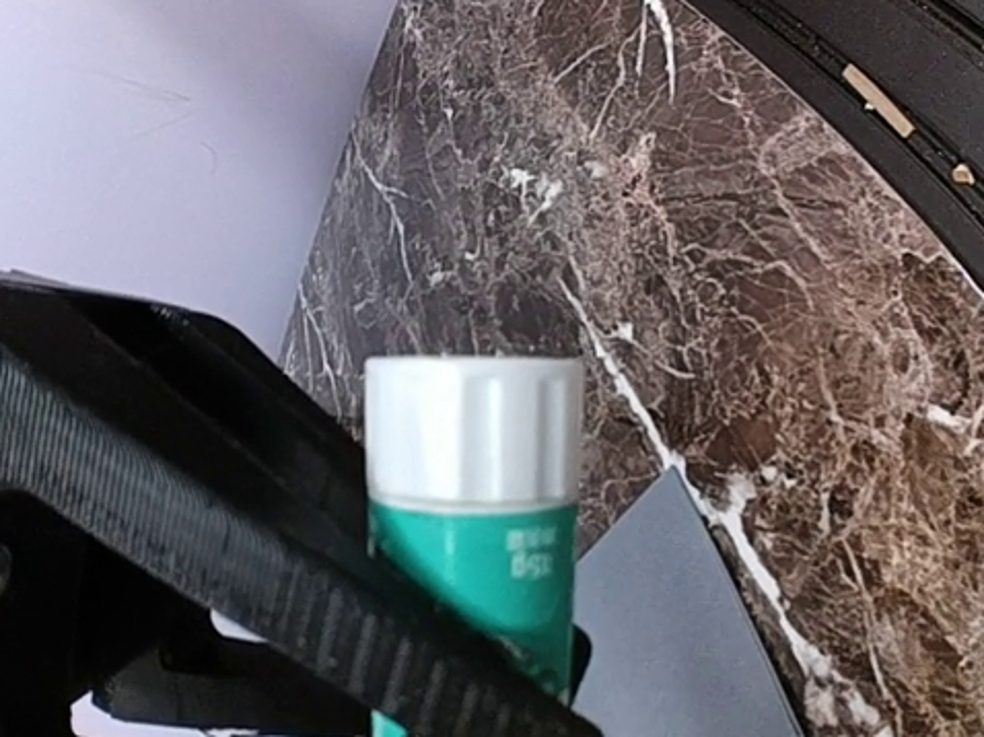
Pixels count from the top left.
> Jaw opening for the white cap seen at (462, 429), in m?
0.015 metres
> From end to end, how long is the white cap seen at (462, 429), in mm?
23 millimetres
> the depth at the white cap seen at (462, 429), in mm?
71 millimetres
